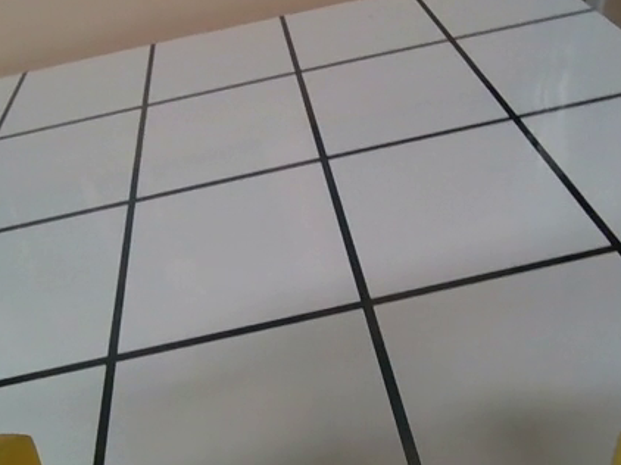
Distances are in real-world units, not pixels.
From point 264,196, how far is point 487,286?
11.6 centimetres

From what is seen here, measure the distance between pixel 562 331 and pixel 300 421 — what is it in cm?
9.5

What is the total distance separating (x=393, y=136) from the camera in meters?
0.303

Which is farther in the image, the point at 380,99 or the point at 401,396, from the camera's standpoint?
the point at 380,99

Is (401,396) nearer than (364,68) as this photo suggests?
Yes

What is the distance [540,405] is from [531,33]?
10.41 inches

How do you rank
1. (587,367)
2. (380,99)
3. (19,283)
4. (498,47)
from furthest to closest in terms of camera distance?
1. (498,47)
2. (380,99)
3. (19,283)
4. (587,367)

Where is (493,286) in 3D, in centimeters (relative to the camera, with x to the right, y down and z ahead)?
(6.9, 2.0, 21.8)

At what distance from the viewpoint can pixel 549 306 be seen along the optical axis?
8.15 inches

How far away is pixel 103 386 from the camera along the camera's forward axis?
0.212 m

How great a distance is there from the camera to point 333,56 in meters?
0.382

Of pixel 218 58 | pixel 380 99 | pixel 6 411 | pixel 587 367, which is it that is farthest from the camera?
pixel 218 58

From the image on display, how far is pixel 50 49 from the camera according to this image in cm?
45.1

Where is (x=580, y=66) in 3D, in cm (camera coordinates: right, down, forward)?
(15.1, -9.2, 32.5)

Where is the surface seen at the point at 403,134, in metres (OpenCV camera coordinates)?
(0.048, -0.051, 0.303)

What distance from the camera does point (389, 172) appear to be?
0.280 meters

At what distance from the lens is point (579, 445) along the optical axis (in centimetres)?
16.8

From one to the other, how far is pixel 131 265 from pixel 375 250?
109 mm

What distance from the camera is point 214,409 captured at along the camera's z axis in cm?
19.7

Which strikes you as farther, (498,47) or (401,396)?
(498,47)

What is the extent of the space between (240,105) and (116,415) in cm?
20.8

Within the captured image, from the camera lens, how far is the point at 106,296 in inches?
9.72

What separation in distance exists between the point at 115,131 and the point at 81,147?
22 mm
